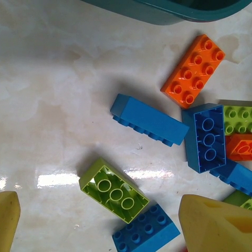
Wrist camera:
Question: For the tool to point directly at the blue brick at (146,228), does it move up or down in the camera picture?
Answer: down

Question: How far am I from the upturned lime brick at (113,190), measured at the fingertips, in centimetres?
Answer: 10.2

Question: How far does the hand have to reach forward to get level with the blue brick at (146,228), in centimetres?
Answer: 7.5

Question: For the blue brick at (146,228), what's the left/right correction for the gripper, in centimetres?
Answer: right 4.8

